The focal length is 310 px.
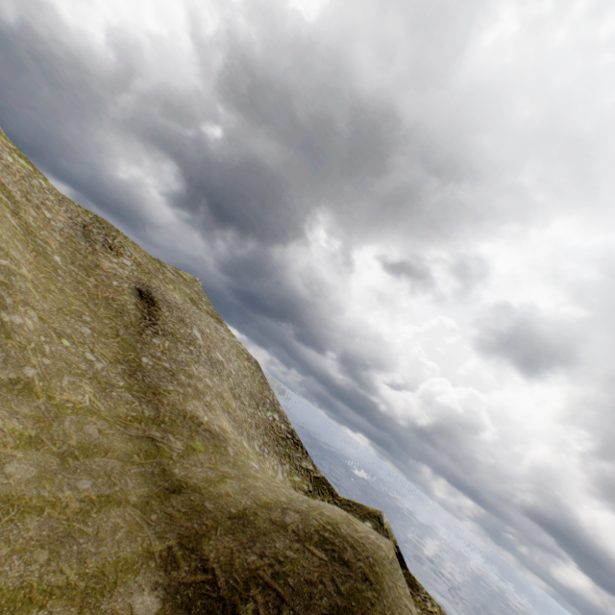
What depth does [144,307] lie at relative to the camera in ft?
111

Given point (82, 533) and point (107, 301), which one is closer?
point (82, 533)

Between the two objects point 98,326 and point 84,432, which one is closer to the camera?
point 84,432

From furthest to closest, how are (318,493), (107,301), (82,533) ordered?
(318,493)
(107,301)
(82,533)

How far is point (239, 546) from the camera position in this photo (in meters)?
14.4

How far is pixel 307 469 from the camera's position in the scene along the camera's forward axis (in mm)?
41000

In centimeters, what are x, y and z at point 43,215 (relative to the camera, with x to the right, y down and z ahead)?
(-2651, -922, 3091)

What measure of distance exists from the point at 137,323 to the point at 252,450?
18.0m

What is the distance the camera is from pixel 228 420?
101 ft

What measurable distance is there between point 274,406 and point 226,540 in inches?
1306

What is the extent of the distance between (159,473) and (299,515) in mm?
8174

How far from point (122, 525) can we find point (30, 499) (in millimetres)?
3564

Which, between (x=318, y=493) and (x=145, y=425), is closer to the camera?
(x=145, y=425)

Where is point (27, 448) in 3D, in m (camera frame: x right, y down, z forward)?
(-11.81, 5.94, 12.97)

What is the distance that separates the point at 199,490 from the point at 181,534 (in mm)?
2904

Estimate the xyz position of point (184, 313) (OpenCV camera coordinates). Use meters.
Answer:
(-15.31, 0.78, 38.44)

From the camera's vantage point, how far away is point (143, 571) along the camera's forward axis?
11992 mm

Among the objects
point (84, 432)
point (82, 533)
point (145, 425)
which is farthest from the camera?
point (145, 425)

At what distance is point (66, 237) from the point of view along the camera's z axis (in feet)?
105

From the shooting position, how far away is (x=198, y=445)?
2094cm

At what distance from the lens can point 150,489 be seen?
1586cm

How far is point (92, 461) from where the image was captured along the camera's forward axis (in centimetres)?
1494

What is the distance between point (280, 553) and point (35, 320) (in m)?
19.1
